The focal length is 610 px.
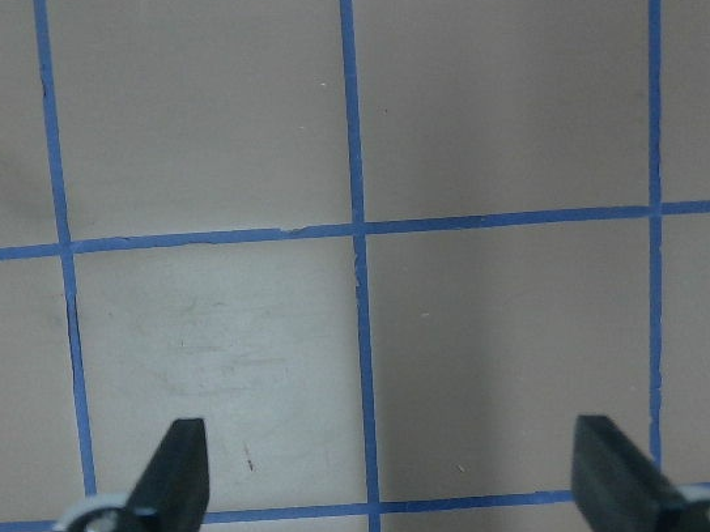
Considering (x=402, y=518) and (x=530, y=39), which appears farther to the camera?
(x=402, y=518)

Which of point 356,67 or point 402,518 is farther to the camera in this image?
point 402,518

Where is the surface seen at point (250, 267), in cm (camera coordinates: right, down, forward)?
(-8.5, 0.1, 49.8)

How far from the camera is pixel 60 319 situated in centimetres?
49.9

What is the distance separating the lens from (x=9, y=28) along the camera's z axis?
0.479 meters

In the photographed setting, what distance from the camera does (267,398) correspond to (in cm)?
50.7

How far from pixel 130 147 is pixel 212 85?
82 millimetres

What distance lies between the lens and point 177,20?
0.481m

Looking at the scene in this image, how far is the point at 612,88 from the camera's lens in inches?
19.30

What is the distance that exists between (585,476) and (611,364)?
0.407m

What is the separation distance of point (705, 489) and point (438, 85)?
407mm

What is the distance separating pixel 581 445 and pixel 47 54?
1.630ft

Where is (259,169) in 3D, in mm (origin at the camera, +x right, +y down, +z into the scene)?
(-77, -78, 492)

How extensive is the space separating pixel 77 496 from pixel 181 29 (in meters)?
0.396

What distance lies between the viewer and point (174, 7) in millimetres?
480

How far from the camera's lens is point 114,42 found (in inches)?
18.97

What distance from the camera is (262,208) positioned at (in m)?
0.494

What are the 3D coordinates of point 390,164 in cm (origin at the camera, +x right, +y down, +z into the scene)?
(2.8, -8.2, 49.3)

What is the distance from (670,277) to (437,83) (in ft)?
0.811

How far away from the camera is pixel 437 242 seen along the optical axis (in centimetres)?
49.8
